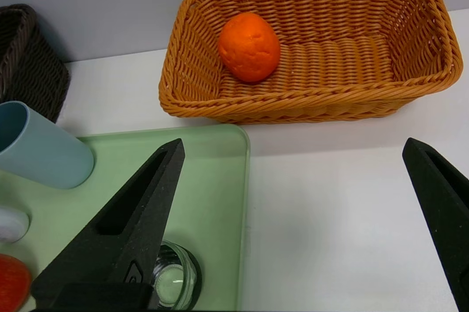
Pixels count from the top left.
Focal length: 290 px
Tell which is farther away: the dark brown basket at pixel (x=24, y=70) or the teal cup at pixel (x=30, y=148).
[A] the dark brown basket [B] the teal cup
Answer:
[A]
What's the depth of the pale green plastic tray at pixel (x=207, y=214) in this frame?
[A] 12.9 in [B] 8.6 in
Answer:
[A]
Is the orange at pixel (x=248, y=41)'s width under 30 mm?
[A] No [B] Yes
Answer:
[A]
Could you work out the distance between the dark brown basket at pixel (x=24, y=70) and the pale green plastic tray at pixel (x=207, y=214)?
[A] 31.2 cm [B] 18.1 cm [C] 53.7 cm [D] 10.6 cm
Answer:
[A]
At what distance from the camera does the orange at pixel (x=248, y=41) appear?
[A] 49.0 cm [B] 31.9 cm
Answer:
[B]
